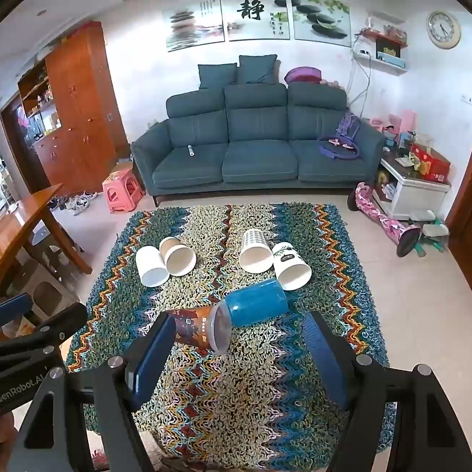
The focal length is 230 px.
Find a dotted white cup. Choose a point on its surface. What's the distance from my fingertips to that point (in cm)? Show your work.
Where the fingertips would meet: pixel (242, 318), depth ≈ 12.9 cm
Dotted white cup: pixel (255, 249), depth ≈ 44.2 cm
Forward = object depth - fingertip depth = 44.2 - 12.9 = 31.3 cm
Right of the fingertips ≈ 2.8 cm
Down from the fingertips ≈ -5.0 cm
Straight-line distance = √(forward² + right² + down²) = √(31.3² + 2.8² + (-5.0)²) = 31.8 cm
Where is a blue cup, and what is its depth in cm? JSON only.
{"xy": [256, 301], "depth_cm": 36.8}
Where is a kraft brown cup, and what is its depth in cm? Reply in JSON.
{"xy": [177, 255], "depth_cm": 46.0}
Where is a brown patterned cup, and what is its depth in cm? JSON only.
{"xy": [190, 328], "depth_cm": 32.9}
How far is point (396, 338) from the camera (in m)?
0.89
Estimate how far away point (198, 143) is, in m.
1.87
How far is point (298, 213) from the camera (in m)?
0.61
